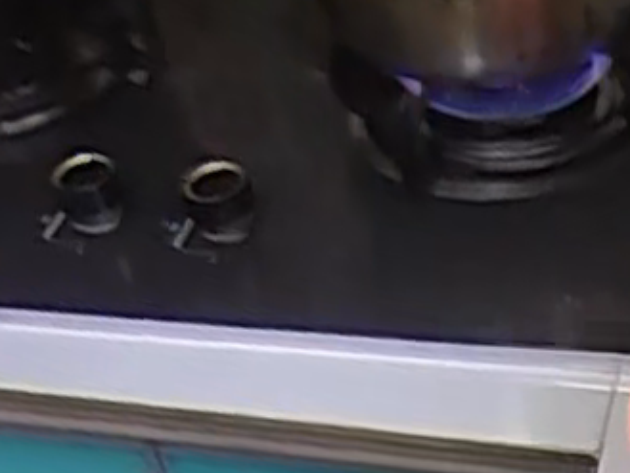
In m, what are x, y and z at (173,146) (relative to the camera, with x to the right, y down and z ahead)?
(-0.106, -0.069, 1.036)

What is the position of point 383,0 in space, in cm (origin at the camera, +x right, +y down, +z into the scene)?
(4.3, -14.4, 80.6)

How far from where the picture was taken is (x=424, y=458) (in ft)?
2.39

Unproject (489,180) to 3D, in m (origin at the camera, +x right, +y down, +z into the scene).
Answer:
(0.118, -0.038, 0.884)

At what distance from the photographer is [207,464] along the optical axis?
2.857 ft

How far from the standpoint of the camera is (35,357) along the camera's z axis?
0.87 m

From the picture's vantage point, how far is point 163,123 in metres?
1.07

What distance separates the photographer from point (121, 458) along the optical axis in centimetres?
90.2

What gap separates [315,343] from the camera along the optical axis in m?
0.79

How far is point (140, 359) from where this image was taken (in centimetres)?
84.8

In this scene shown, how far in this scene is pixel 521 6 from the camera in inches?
30.92

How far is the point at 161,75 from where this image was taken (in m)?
1.07

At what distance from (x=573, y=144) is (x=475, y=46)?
97 mm
